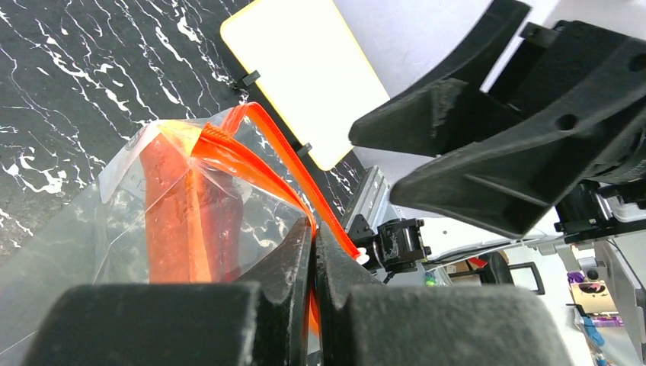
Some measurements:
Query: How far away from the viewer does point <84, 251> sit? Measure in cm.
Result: 29.7 cm
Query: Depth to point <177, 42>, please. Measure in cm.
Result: 46.6 cm
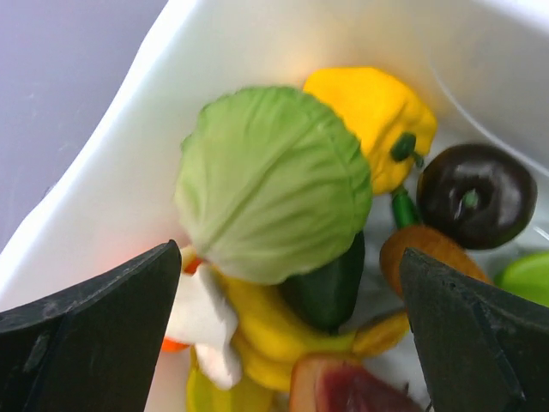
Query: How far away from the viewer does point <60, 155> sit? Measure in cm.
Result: 26.4 cm
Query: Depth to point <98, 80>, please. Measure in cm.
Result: 27.4 cm
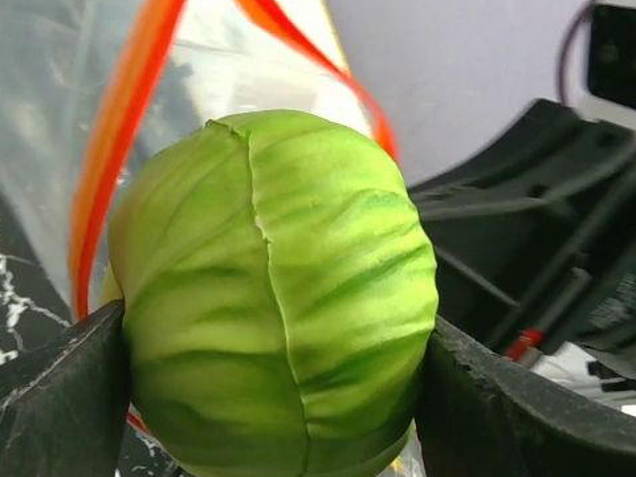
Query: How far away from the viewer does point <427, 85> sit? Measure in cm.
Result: 77.1 cm
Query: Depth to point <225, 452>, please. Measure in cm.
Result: 11.7 cm
